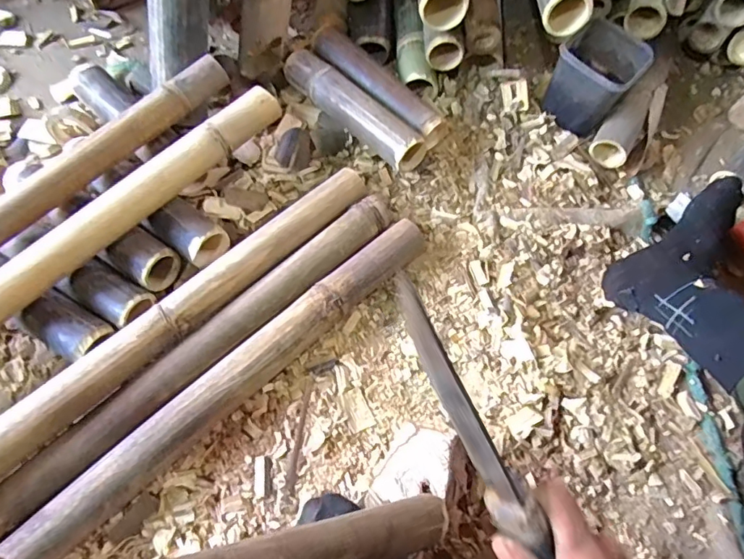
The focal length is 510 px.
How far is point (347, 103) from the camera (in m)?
0.72
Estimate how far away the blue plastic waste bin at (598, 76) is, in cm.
78.4
